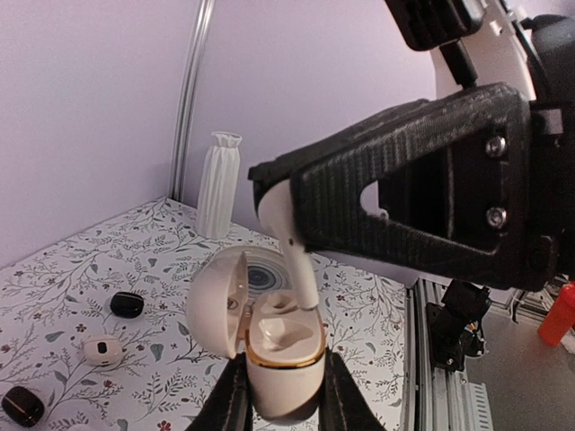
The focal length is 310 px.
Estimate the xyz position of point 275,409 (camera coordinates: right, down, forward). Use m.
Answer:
(-0.002, 0.051, 0.068)

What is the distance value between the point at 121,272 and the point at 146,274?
0.161 feet

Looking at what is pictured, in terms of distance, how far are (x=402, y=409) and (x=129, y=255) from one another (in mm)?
560

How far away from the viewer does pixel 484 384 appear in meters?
0.407

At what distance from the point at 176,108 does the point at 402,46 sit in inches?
23.67

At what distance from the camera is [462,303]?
0.462m

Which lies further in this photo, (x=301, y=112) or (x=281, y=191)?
(x=301, y=112)

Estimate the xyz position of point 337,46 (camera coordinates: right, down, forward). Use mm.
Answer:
(122, -380, 630)

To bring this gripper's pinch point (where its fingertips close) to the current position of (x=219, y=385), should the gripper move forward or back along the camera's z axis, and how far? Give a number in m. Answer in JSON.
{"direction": "back", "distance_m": 0.024}

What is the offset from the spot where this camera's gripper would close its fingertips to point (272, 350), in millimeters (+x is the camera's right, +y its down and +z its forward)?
(-3, -16, -20)

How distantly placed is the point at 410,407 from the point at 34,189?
0.735 meters

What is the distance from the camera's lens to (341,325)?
52.1cm

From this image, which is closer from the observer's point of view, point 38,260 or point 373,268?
point 38,260

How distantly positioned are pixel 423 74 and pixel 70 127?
744 millimetres

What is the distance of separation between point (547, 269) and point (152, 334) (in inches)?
18.21

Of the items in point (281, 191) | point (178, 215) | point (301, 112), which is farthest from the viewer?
point (178, 215)

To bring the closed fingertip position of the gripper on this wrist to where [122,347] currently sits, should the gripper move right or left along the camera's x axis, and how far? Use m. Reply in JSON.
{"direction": "left", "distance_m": 0.228}

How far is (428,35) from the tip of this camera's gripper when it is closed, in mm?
134

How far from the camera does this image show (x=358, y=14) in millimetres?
589

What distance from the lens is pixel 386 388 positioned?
396 millimetres

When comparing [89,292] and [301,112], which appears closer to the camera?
[89,292]

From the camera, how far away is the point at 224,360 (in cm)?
39.4

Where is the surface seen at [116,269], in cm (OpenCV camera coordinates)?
(-31.6, 11.0, 51.0)

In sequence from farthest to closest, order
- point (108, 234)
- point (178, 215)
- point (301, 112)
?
point (178, 215), point (301, 112), point (108, 234)

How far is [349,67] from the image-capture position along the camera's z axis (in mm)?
637

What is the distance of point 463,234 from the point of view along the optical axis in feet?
0.286

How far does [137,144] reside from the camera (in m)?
0.688
